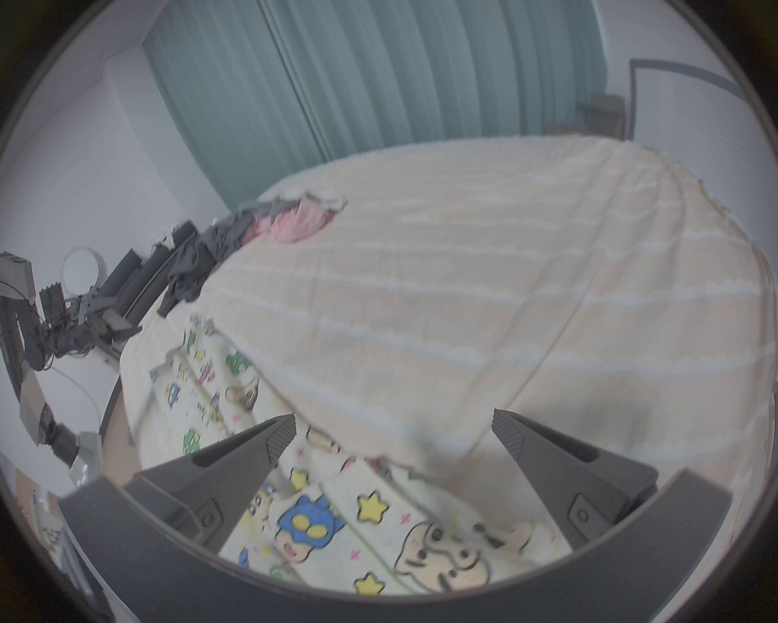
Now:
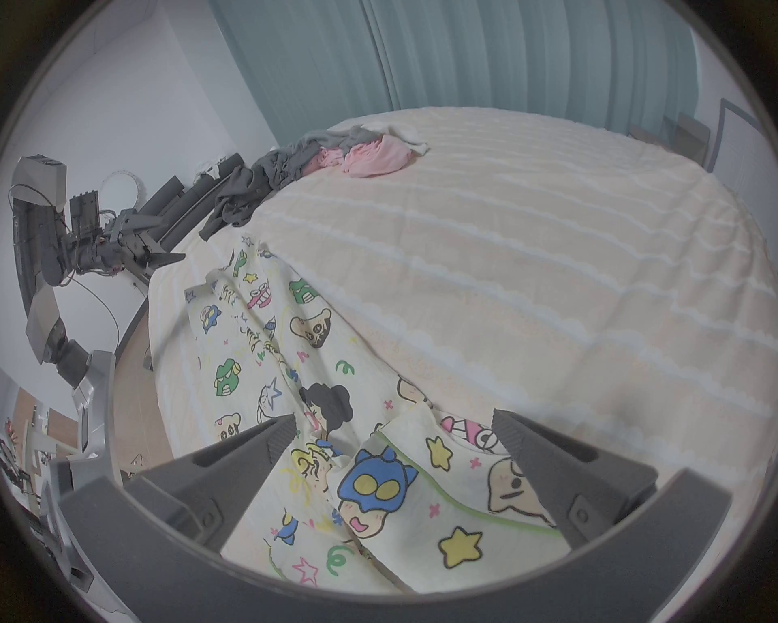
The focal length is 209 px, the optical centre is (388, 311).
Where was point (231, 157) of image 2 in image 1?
[184, 225]
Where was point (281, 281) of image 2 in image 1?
[220, 357]
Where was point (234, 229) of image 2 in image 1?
[186, 305]
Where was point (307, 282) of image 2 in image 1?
[242, 354]
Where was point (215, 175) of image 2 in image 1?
[170, 245]
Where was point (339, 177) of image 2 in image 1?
[270, 244]
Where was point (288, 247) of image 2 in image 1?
[229, 321]
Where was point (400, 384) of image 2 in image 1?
[308, 433]
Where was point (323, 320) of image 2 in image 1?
[253, 387]
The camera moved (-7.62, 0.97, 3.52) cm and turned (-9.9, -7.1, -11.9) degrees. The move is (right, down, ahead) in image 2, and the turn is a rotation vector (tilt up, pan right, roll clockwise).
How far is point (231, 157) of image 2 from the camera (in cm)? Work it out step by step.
In image 1: (184, 225)
Lens distortion: too large to triangulate
Depth ≈ 150.9 cm
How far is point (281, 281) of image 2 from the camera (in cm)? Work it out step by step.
In image 1: (220, 357)
Lens distortion: too large to triangulate
Depth ≈ 23.4 cm
